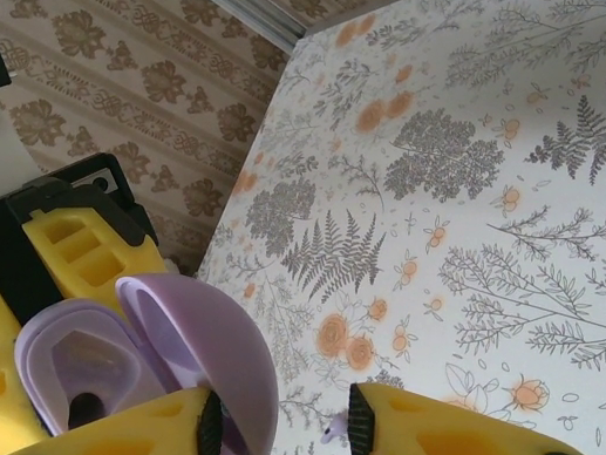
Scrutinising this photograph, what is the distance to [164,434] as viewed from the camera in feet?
0.226

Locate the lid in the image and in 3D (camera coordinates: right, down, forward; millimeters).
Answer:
[199, 348], at (-19, 22, 83)

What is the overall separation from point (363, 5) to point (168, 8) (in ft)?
0.992

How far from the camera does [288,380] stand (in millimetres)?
446

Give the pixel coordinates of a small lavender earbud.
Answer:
[334, 427]

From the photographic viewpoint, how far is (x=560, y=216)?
11.70 inches

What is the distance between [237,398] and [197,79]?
2.399 feet

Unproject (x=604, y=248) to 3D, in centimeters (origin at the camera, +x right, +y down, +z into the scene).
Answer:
(17.4, 1.2, 27.1)

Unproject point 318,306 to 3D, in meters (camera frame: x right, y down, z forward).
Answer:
(0.015, 0.078, 0.454)

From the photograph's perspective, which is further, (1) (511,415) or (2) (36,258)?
(1) (511,415)

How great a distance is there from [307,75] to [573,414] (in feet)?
1.786

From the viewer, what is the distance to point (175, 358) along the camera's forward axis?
0.095 m

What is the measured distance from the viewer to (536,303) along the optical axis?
28.9cm

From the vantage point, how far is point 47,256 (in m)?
0.121

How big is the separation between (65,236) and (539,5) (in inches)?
15.76

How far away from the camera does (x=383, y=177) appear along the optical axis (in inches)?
17.67

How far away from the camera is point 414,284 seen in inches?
14.54

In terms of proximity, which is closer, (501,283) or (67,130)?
(501,283)

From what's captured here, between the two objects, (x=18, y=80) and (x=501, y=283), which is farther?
(x=18, y=80)
